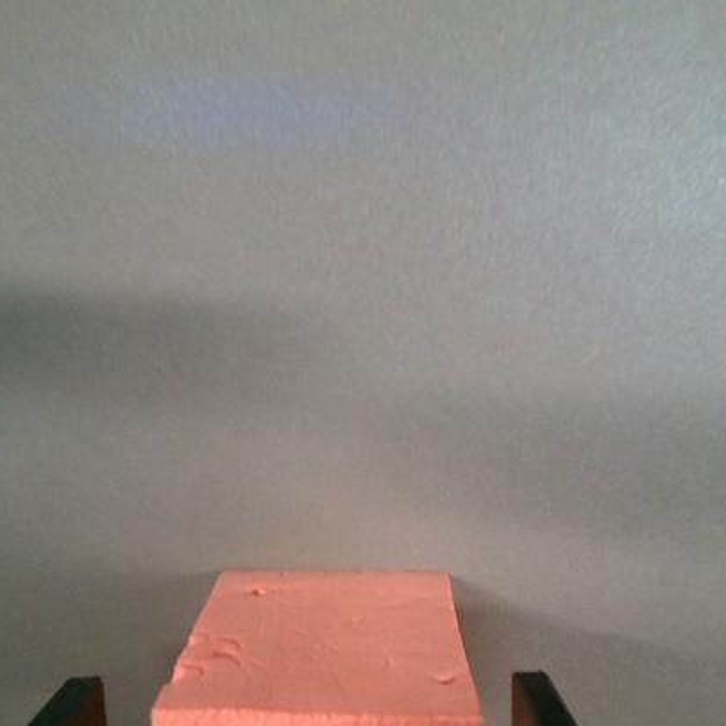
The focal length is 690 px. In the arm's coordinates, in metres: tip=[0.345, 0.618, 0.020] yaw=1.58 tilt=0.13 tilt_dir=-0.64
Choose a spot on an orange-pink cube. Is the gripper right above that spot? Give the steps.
Orange-pink cube: pixel (317, 707)
Spot straight below the gripper: (310, 683)
Error right in the picture ≈ 0.007 m
Error up in the picture ≈ 0.018 m (measured in the arm's xy plane; from this camera angle, the point appears below the landing spot)
Picture right, in the arm's axes = (cos(yaw), sin(yaw)) = (cos(1.58), sin(1.58)) = (-0.009, 1.000)
Picture up, in the arm's axes = (-sin(yaw), cos(yaw)) = (-1.000, -0.009)
Move = error right × picture right + error up × picture up = 0.007 × (-0.009, 1.000) + 0.018 × (-1.000, -0.009) = (-0.018, 0.007) m
New position = tip + move = (0.345, 0.618) + (-0.018, 0.007) = (0.327, 0.625) m
Length of the move = √((-0.018)² + 0.007²) = 0.019 m
Lined up (within 0.02 m)? 0.019 < 0.02, so yes
